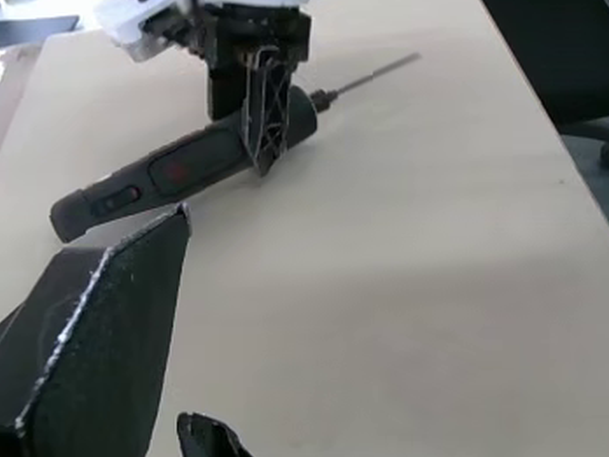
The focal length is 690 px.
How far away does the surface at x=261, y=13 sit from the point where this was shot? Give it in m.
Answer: 0.369 m
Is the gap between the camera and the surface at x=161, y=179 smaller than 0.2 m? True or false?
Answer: False
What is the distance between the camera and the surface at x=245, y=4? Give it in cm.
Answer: 36.6 cm
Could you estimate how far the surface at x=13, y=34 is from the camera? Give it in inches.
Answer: 40.7 in
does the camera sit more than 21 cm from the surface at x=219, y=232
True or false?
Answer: True
